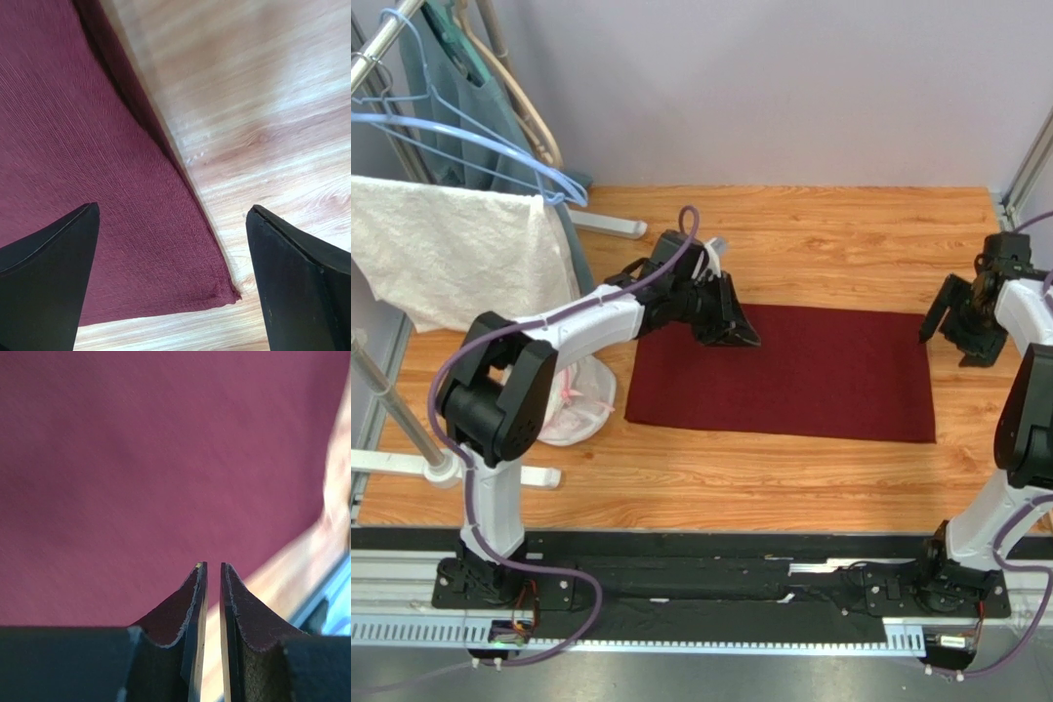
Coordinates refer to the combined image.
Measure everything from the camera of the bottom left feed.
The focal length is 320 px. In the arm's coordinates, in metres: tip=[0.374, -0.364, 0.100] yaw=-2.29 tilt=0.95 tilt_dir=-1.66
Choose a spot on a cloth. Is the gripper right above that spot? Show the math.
Cloth: pixel (81, 461)
Where the gripper would land: (113, 525)
Offset right in the picture ≈ -0.016 m
Offset up in the picture ≈ 0.042 m
Picture right, in the arm's axes = (cos(yaw), sin(yaw)) = (cos(-2.29), sin(-2.29)) = (-0.659, -0.752)
Picture up, in the arm's axes = (-sin(yaw), cos(yaw)) = (0.752, -0.659)
Move = offset right × picture right + offset up × picture up = -0.016 × (-0.659, -0.752) + 0.042 × (0.752, -0.659) = (0.042, -0.016) m
Target = tip + move = (0.374, -0.364) + (0.042, -0.016) = (0.416, -0.380) m
Distance to move = √(0.042² + (-0.016)²) = 0.045 m
Lined up (within 0.02 m)? 0.045 ≥ 0.02, so no
